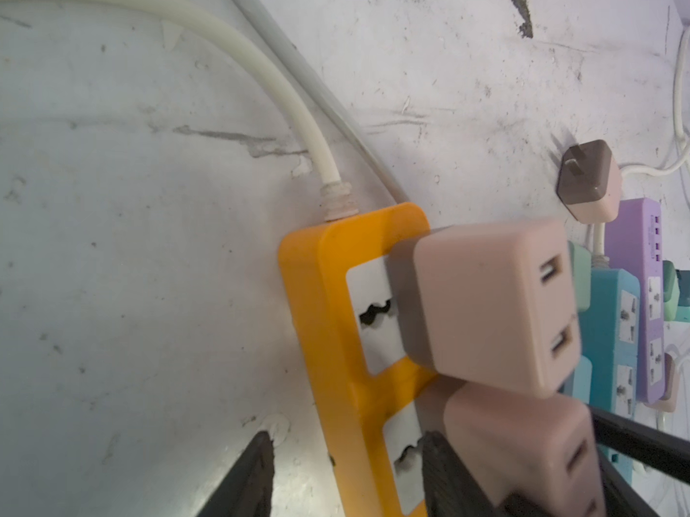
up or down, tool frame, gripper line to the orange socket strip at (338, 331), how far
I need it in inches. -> up 1.0 inches
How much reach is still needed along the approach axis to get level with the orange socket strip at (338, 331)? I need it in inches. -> 0.7 inches
